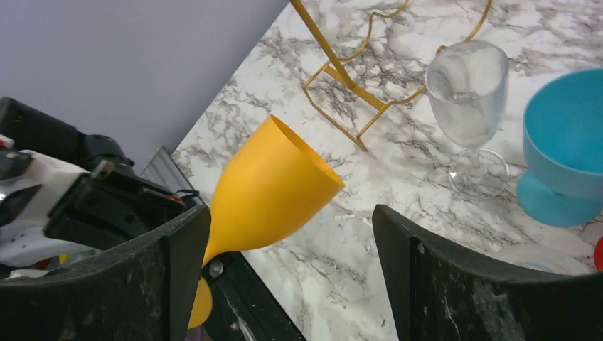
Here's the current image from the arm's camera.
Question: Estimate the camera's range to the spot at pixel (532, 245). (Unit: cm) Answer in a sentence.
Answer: The camera is 33.1 cm from the spot at pixel (532, 245).

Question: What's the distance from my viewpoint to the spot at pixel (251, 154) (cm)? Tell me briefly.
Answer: 21.8 cm or so.

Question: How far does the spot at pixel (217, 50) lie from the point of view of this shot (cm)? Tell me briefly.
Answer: Estimated at 72.3 cm.

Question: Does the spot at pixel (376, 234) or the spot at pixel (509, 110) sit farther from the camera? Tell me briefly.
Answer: Probably the spot at pixel (509, 110).

